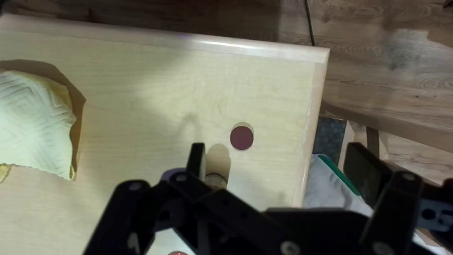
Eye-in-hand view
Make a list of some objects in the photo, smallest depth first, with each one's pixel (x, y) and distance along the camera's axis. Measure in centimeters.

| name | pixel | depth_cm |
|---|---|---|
| yellow cloth | [37, 117] | 41.1 |
| dark red round disc | [241, 137] | 44.7 |
| gray cloth | [324, 188] | 60.7 |

